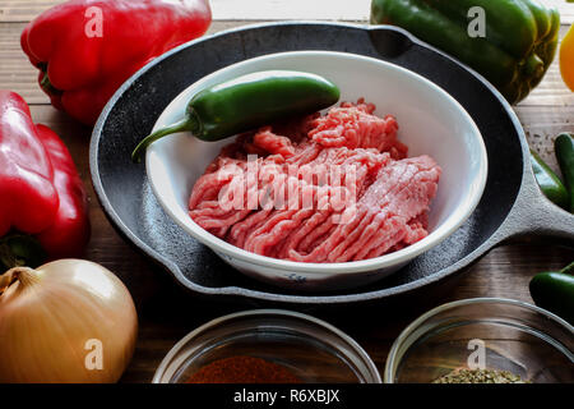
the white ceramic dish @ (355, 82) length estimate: 17.8 centimetres.
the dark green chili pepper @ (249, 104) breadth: 2.7 centimetres.
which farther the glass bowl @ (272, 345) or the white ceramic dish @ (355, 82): The white ceramic dish.
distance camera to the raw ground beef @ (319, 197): 49.1 centimetres.
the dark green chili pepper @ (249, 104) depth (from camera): 53.0 centimetres.
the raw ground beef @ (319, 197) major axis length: 12.6 centimetres.
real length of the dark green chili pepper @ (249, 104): 11.5 centimetres.
